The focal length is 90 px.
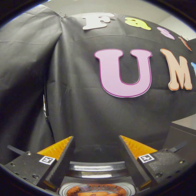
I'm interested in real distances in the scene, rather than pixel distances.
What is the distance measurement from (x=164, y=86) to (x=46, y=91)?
60.1cm

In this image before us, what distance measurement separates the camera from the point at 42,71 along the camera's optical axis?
341 millimetres

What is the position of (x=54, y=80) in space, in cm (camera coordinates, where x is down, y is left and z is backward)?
(-9.3, 20.2, -37.0)

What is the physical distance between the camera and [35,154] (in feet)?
0.197

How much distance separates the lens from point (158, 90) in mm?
384

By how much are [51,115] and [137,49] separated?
59.5 cm

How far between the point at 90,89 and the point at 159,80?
0.368 m

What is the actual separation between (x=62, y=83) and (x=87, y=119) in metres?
0.235

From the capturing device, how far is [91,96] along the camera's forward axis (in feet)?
1.386

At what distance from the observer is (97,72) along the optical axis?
16.79 inches

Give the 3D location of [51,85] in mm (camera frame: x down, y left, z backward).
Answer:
(-66, 214, -368)

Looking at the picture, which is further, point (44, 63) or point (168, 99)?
point (168, 99)

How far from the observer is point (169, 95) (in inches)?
14.93

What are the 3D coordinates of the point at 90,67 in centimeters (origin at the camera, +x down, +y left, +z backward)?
(-18.2, 3.9, -43.1)

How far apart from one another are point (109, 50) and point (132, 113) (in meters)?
0.392

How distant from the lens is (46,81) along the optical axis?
1.206 ft

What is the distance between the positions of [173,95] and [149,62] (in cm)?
25.7

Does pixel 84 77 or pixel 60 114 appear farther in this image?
pixel 84 77

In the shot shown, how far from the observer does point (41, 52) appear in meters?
0.302

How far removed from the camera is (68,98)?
1.360 ft
